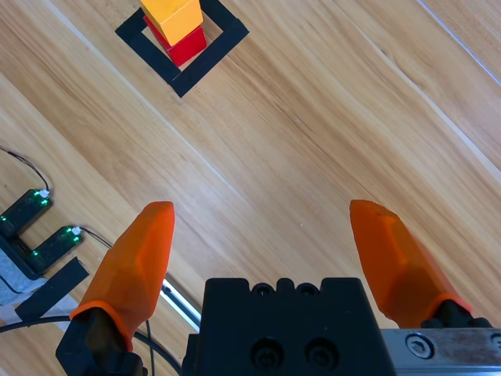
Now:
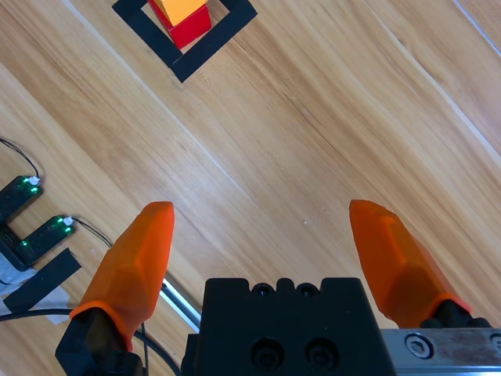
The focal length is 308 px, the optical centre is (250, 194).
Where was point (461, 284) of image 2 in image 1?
[456, 280]
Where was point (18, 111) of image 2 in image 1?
[29, 129]
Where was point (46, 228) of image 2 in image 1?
[56, 238]
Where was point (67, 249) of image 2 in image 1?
[75, 258]
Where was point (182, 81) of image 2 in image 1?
[180, 96]
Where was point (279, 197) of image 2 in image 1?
[275, 202]
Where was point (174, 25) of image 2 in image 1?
[172, 45]
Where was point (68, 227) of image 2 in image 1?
[76, 236]
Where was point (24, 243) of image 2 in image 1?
[35, 253]
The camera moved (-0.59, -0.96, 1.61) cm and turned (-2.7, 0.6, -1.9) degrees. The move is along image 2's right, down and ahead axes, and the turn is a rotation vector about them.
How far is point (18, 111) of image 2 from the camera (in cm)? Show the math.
In image 1: (29, 129)
Lens distortion: small
With the camera's turn undone = (29, 129) rotated by (2.7, -0.6, 1.9) degrees = (24, 106)
Parallax in x = 24 - 18 = 6 px, too small to triangulate
Estimated depth ≈ 30.5 cm
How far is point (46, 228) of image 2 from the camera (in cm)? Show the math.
In image 1: (56, 238)
Lens distortion: small
With the camera's turn undone = (56, 238) rotated by (2.7, -0.6, 1.9) degrees = (51, 217)
Parallax in y = 217 - 228 = -11 px
Pixels from centre = 217 - 194 = 23 px
Depth = (focal length * move down - pixels from centre * move ahead) / parallax = (308 * (-0.96) - 23 * 1.61) / (-11) = (-295.68 - 37.03) / (-11) = -332.71 / (-11) = 30.2 cm
